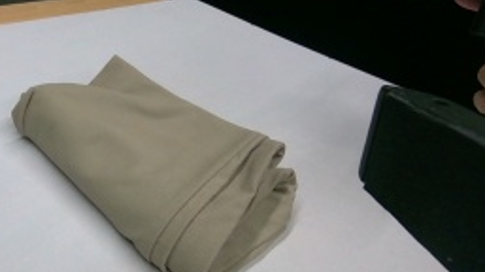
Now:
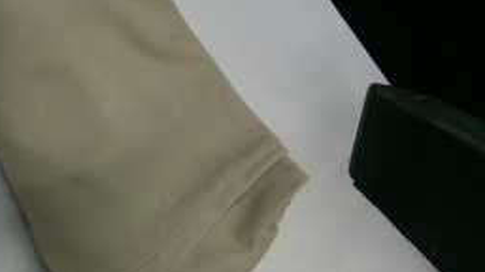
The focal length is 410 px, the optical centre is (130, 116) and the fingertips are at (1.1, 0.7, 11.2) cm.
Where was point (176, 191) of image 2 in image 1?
[190, 174]
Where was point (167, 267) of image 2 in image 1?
[194, 208]
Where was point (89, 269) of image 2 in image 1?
[148, 223]
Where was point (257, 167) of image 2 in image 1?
[244, 149]
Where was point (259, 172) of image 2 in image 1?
[246, 151]
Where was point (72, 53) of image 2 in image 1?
[106, 127]
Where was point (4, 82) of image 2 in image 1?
[74, 152]
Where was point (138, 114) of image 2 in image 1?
[155, 145]
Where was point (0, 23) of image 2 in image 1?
[63, 125]
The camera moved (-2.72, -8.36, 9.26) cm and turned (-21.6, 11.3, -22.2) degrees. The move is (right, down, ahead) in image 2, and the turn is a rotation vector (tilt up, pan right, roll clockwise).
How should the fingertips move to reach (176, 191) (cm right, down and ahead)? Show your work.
Match in image 1: (190, 174)
Lens distortion: small
With the camera's turn undone = (190, 174) rotated by (21.6, -11.3, 22.2) degrees = (114, 24)
Shift in y = 24 − 191 = -167 px
Pixels from centre = 24 − 116 = -92 px
Depth = (focal length × move down − pixels from centre × move ahead) ÷ shift = (410 × (-8.36) − (-92) × 9.26) ÷ (-167) = (-3427.6 − (-851.92)) ÷ (-167) = -2575.68 ÷ (-167) = 15.4 cm
Right of the camera = (x − centre x) × depth ÷ focal length = (176 − 130) × 15.4 ÷ 410 = 1.7 cm
Down from the camera = (y − centre y) × depth ÷ focal length = (191 − 116) × 15.4 ÷ 410 = 2.8 cm
From the fingertips = (right, down, depth) − fingertips = (1.7, 2.8, 15.4) − (1.1, 0.7, 11.2) = (0.6, 2.1, 4.2) cm
Between the fingers? no
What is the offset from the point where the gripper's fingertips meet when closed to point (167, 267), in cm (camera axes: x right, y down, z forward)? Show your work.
Match in image 1: (194, 208)
Lens distortion: small
With the camera's turn undone = (194, 208) rotated by (21.6, -11.3, 22.2) degrees = (104, 56)
Shift in y = 56 − 267 = -211 px
Pixels from centre = 56 − 116 = -60 px
Depth = (focal length × move down − pixels from centre × move ahead) ÷ shift = (410 × (-8.36) − (-60) × 9.26) ÷ (-211) = (-3427.6 − (-555.6)) ÷ (-211) = -2872 ÷ (-211) = 13.6 cm
Right of the camera = (x − centre x) × depth ÷ focal length = (167 − 130) × 13.6 ÷ 410 = 1.2 cm
Down from the camera = (y − centre y) × depth ÷ focal length = (267 − 116) × 13.6 ÷ 410 = 5.0 cm
From the fingertips = (right, down, depth) − fingertips = (1.2, 5.0, 13.6) − (1.1, 0.7, 11.2) = (0.1, 4.3, 2.4) cm
Between the fingers? no
